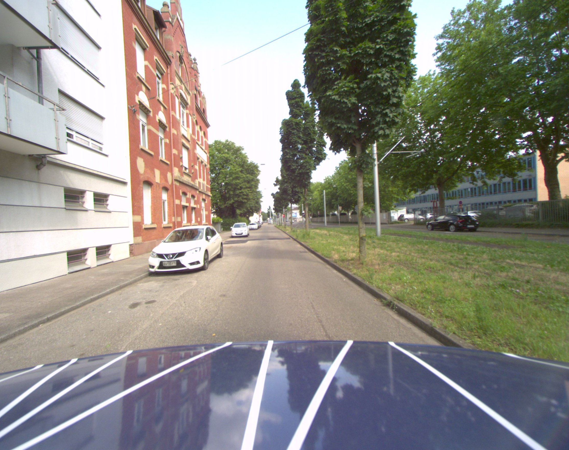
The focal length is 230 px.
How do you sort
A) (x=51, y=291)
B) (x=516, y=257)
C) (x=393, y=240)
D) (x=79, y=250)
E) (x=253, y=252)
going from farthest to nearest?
(x=393, y=240) > (x=253, y=252) > (x=516, y=257) > (x=79, y=250) > (x=51, y=291)

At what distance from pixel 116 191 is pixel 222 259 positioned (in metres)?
5.45

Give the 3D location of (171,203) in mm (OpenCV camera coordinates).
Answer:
(-7714, -1469, 15410)

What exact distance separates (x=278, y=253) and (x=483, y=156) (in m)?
21.3

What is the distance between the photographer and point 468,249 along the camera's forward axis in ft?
32.3

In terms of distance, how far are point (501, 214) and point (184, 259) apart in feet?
93.2

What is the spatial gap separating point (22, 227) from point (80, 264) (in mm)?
2370

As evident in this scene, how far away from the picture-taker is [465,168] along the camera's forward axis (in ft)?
86.6

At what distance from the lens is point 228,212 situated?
46.6m

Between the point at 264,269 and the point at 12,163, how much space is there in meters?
7.45

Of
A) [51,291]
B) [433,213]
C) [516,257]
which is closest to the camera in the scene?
[51,291]

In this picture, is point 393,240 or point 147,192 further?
point 393,240

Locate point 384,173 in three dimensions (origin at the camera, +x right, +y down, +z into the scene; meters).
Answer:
(13.59, -7.04, 33.21)

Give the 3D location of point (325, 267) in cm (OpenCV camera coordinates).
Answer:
(142, 149, 846)

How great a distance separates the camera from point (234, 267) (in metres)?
8.55

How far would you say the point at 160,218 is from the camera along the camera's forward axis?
44.8ft

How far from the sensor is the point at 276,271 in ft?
25.7

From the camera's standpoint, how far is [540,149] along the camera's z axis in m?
18.9

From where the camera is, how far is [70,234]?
7289mm

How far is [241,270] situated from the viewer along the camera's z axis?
25.9ft

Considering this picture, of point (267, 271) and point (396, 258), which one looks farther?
point (396, 258)

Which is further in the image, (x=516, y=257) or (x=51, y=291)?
(x=516, y=257)

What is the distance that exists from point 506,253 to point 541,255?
2.62 feet
